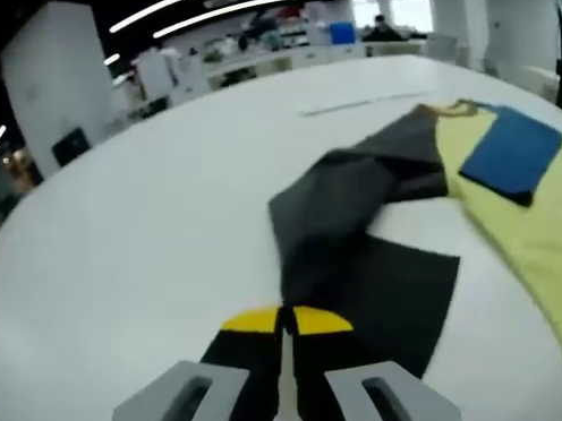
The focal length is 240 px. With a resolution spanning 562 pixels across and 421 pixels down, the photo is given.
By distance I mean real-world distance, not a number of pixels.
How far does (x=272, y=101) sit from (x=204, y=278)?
45.5 centimetres

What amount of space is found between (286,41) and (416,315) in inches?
238.52

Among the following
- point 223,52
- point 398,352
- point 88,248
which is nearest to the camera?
point 398,352

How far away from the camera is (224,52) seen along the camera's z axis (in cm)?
462.7

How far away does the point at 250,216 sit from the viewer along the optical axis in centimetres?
21.3

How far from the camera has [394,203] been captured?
0.183m

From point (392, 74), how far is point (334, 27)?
2.086 meters

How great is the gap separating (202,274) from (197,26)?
6.506 meters

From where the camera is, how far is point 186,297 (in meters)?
0.159

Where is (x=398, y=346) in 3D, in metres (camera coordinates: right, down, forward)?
(0.061, 0.071, 0.100)

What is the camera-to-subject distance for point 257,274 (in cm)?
16.3

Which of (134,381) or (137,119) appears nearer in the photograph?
(134,381)

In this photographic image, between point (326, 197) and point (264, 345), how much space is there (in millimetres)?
124

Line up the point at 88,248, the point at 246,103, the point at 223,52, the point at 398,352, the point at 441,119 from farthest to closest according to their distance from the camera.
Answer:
the point at 223,52
the point at 246,103
the point at 441,119
the point at 88,248
the point at 398,352

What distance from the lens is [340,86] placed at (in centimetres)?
50.6

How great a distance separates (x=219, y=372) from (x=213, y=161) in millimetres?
301

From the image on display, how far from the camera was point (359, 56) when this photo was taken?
77.24 inches

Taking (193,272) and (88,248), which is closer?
(193,272)

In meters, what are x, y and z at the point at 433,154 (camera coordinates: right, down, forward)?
(0.161, -0.058, 0.213)

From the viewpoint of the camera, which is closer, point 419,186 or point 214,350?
point 214,350

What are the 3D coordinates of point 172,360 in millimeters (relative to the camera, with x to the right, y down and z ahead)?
(-69, 96, 121)

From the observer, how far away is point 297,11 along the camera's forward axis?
14.400 feet

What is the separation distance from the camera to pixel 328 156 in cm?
23.5
